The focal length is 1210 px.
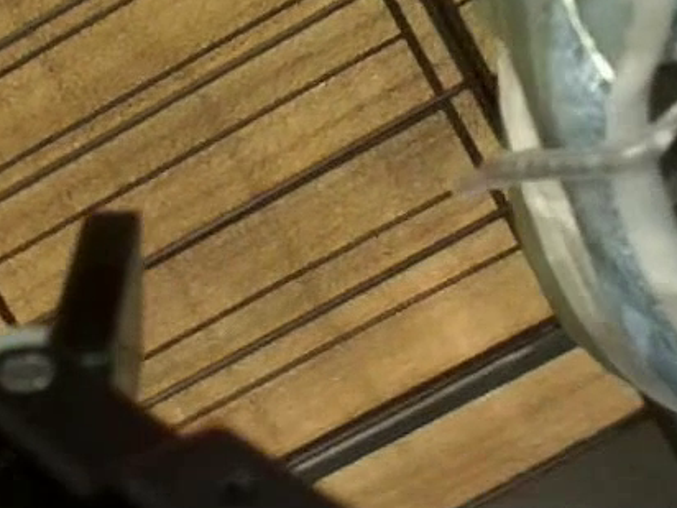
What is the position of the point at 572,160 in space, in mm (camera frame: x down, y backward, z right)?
(-14, -186, 35)

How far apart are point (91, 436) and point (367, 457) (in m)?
0.523

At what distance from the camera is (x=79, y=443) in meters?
0.104

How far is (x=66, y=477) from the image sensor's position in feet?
0.328

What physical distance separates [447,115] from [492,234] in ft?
0.200

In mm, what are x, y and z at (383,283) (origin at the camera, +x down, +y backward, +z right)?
(14, -586, 21)

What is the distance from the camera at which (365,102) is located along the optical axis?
0.565 meters

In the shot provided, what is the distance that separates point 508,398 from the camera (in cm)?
61.7

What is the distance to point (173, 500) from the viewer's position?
91mm

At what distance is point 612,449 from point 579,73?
0.473 meters

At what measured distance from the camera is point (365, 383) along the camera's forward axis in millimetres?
599

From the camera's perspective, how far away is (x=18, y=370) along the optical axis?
11.4cm

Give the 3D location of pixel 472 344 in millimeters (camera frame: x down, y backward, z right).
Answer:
(43, -597, 64)

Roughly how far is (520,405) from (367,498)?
90mm

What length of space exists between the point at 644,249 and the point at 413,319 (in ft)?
1.340

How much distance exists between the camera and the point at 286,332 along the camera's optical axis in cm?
58.6

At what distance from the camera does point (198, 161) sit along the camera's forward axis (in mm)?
576
